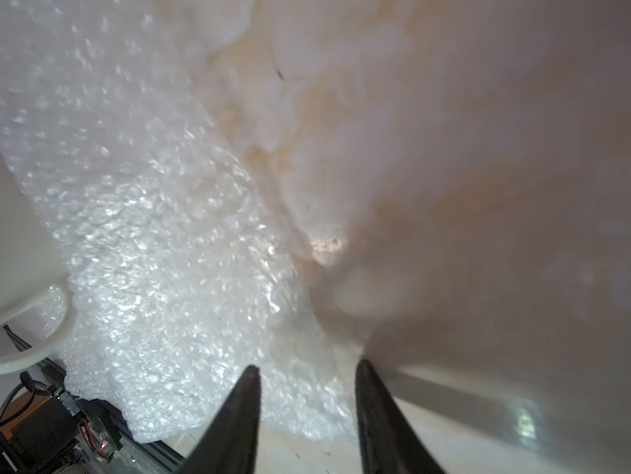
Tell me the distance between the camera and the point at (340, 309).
0.093 m
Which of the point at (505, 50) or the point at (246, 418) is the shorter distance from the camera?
The point at (505, 50)
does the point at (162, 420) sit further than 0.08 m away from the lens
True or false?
True
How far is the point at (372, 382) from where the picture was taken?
0.083 m
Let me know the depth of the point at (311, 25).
0.061 m
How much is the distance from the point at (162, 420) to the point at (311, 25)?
0.243 m
